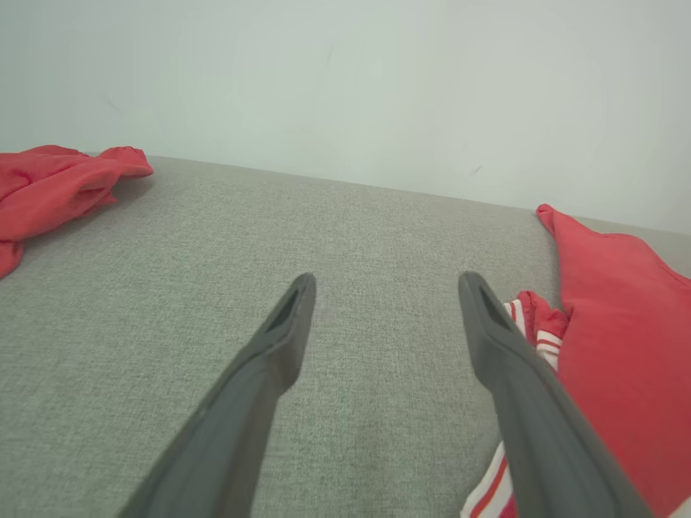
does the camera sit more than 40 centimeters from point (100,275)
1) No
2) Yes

1)

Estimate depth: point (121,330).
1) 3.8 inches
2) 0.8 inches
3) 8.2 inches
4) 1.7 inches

3)

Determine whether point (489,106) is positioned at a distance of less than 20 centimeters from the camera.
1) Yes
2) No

2)

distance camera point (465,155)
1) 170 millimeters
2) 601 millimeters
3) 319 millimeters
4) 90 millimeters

2)

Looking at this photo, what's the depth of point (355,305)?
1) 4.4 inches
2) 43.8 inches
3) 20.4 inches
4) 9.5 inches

4)

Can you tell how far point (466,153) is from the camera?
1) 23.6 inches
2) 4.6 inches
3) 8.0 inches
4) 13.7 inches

1)

